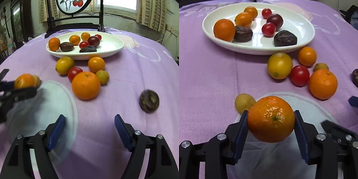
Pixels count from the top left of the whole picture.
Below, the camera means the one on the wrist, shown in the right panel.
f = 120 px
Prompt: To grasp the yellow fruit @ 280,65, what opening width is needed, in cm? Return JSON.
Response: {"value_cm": 3.7}

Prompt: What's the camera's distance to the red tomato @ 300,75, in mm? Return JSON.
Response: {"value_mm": 178}

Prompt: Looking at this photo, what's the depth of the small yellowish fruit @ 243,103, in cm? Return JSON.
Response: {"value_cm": 13.6}

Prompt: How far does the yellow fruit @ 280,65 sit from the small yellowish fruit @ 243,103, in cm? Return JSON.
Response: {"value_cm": 7.0}

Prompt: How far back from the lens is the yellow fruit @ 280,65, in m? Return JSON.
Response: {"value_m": 0.168}

